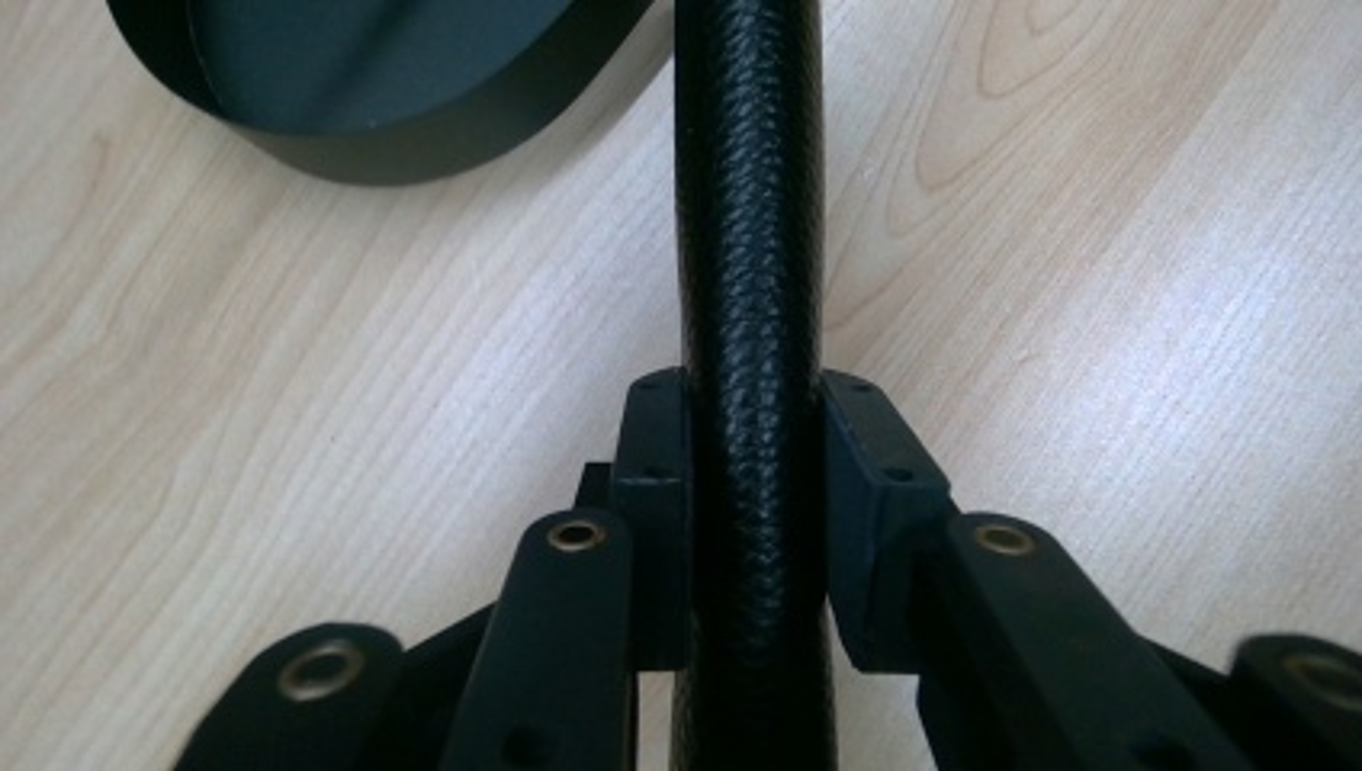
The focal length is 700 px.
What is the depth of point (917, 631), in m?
0.077
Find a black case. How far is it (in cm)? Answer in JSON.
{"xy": [746, 242], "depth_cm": 9.6}
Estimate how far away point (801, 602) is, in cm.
9.0
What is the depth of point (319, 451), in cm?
19.4
